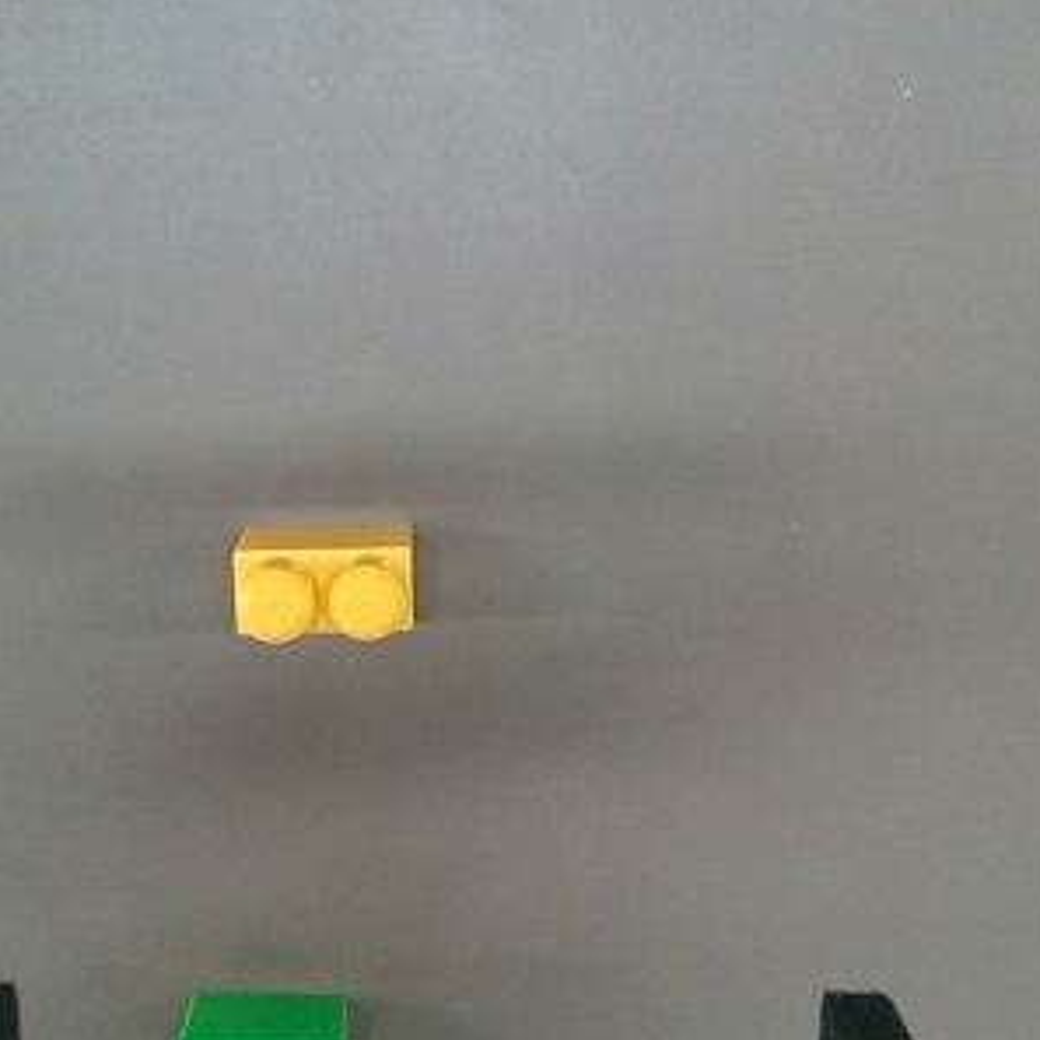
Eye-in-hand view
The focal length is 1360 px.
Would a ruler show the yellow block as wider than 1.5 centimeters? (yes/no) -> yes
Length of the yellow block? -> 6.0 centimeters
What distance is the yellow block from the camera at? -> 46.7 centimeters
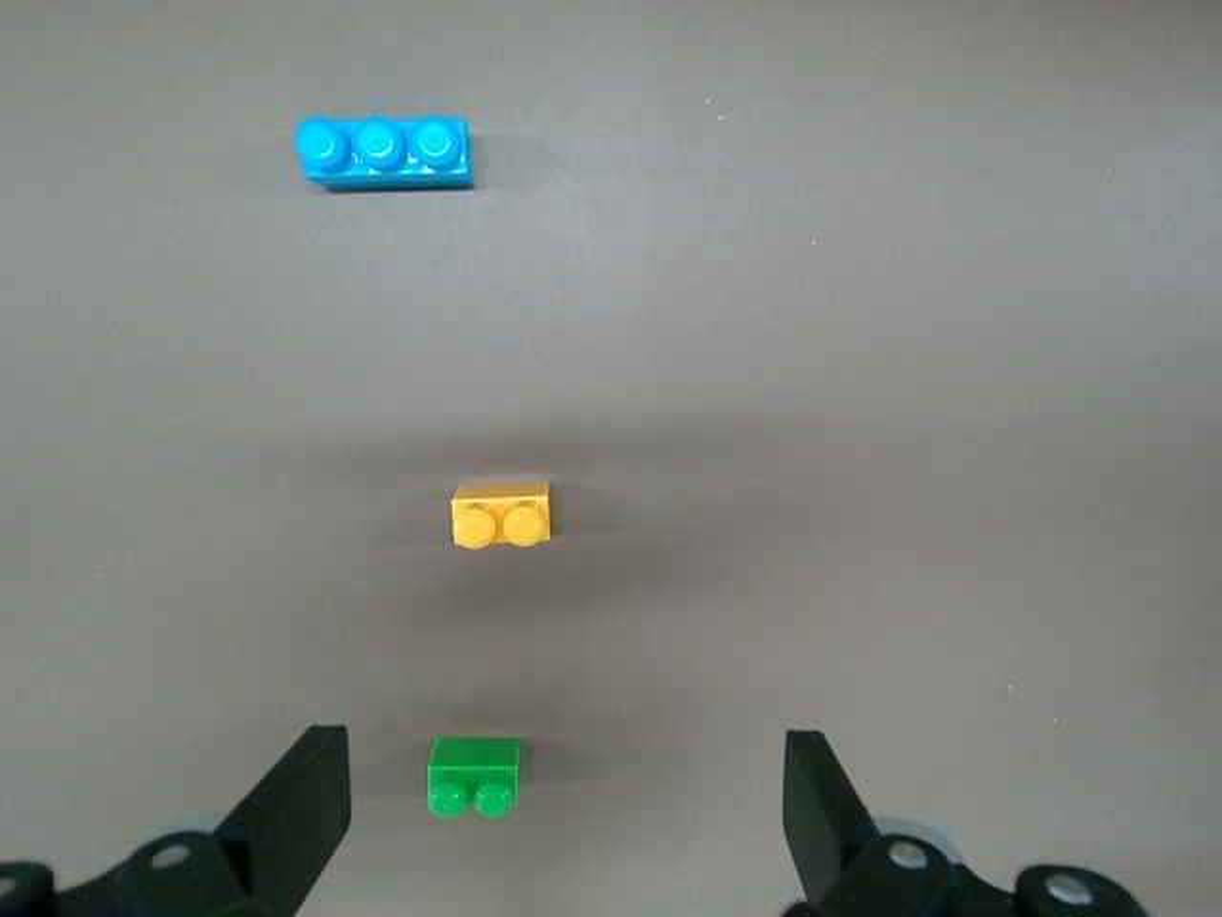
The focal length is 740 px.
Would a ruler show the green brick as wider than 10 centimeters? (yes/no) -> no
Length of the block located at (375, 153)? -> 9.4 centimeters
What distance is the green brick from the camera at? -> 51.8 centimeters
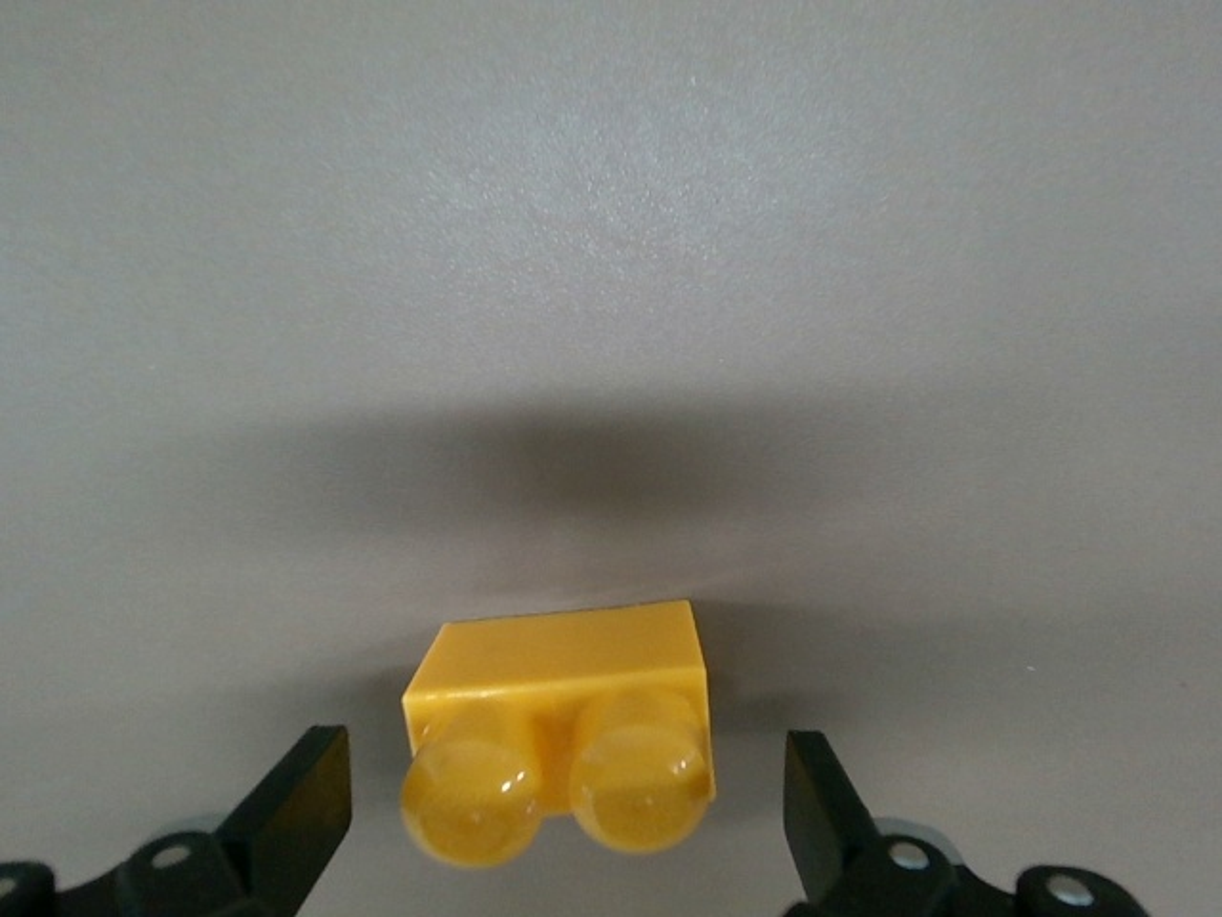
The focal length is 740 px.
What distance is the yellow block from the camera at? -> 15.0 centimeters
